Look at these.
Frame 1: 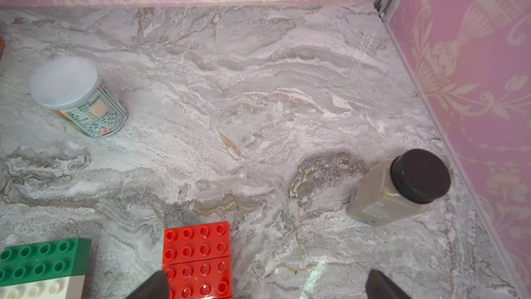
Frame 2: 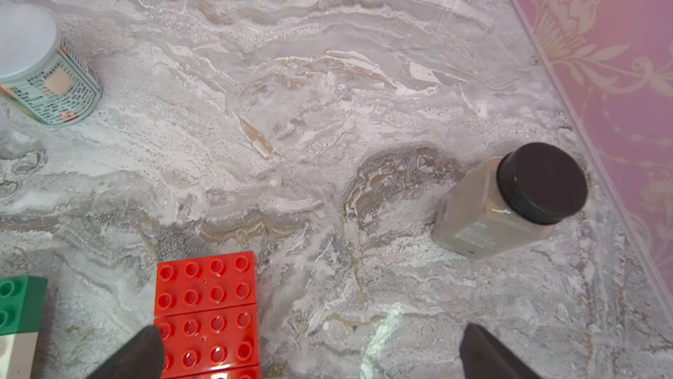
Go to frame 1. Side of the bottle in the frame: right.
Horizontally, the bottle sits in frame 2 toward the right.
